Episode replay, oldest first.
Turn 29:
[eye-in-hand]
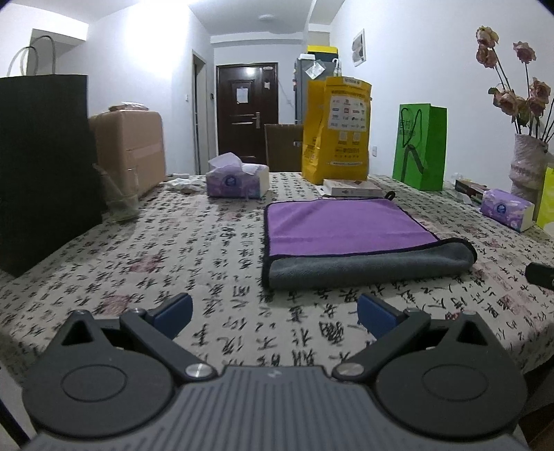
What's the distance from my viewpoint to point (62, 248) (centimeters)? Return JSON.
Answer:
{"answer_cm": 34.5}
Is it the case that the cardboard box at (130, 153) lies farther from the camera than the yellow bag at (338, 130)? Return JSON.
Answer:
{"answer": false}
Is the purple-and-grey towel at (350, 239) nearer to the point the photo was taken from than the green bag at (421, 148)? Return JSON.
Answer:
{"answer": true}
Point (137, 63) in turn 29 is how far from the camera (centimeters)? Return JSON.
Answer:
{"answer_cm": 208.6}
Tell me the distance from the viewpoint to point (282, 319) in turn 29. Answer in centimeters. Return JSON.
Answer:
{"answer_cm": 22.7}
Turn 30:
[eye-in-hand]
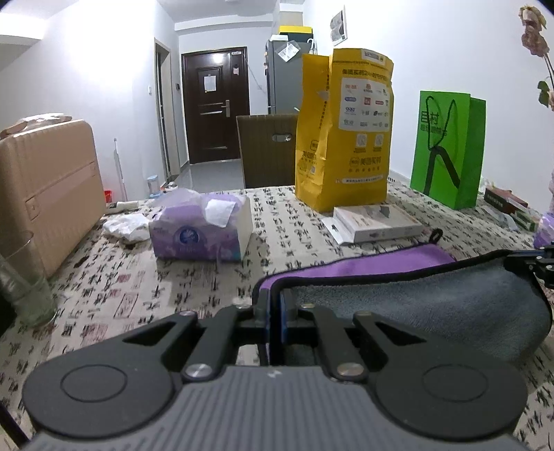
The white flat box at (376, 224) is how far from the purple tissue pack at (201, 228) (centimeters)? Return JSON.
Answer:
{"answer_cm": 25.8}
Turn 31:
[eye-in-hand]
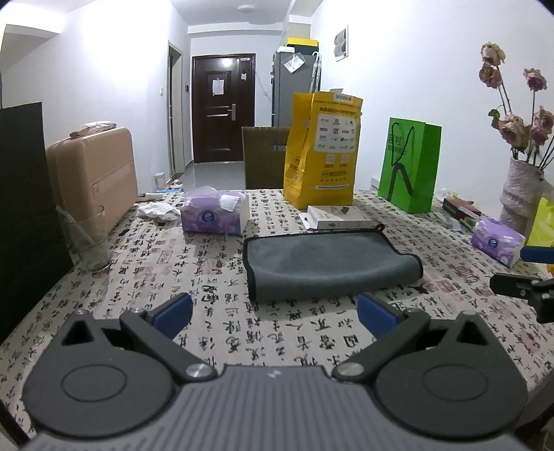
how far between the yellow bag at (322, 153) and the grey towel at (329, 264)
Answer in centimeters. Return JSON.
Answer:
{"answer_cm": 29.9}
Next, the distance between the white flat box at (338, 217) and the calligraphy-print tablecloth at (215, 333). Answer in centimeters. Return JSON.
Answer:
{"answer_cm": 38.3}
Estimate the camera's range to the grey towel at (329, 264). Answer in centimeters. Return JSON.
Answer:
{"answer_cm": 41.2}
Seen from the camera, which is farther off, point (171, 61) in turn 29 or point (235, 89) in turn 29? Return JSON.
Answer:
{"answer": "point (235, 89) in turn 29"}
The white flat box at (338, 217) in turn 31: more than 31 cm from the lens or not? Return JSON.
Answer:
{"answer": true}
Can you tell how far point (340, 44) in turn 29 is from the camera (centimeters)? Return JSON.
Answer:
{"answer_cm": 253.2}
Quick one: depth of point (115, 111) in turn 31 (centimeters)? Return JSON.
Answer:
{"answer_cm": 218.7}
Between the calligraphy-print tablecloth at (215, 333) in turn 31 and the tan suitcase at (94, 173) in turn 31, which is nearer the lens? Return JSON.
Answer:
{"answer": "calligraphy-print tablecloth"}
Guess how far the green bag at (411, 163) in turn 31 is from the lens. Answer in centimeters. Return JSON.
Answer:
{"answer_cm": 64.1}
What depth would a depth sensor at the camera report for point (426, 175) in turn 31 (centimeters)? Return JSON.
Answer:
{"answer_cm": 63.1}
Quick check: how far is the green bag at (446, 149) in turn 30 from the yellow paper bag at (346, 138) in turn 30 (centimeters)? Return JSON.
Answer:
{"answer_cm": 28.0}
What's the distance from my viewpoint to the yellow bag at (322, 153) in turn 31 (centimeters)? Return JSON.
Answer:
{"answer_cm": 59.0}
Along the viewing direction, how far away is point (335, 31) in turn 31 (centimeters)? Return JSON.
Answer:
{"answer_cm": 201.4}
